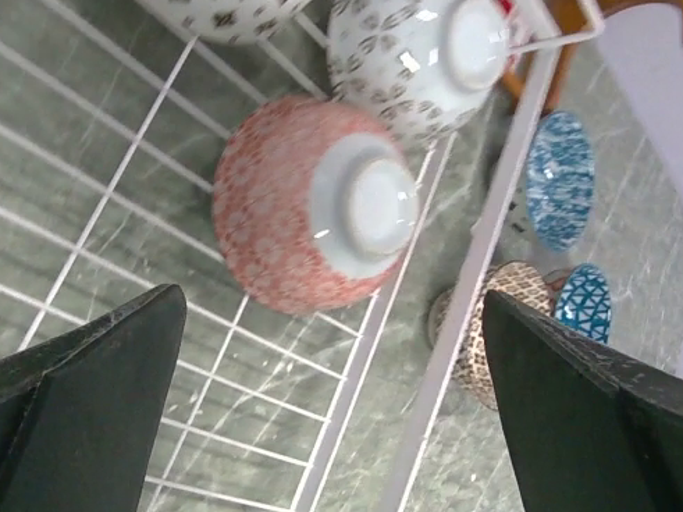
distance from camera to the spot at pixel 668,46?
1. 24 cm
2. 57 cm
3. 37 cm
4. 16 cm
2.

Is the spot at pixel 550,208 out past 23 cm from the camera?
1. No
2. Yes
2.

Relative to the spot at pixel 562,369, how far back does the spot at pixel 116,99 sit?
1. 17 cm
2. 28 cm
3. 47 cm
1.

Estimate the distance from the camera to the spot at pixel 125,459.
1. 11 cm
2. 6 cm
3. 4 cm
1.

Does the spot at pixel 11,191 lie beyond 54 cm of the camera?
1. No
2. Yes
1.

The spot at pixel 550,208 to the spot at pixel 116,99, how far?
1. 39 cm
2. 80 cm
1.

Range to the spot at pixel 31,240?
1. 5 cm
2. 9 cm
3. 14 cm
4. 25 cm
4.

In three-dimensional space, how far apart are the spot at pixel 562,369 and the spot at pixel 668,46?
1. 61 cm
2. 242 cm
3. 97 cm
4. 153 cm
1.

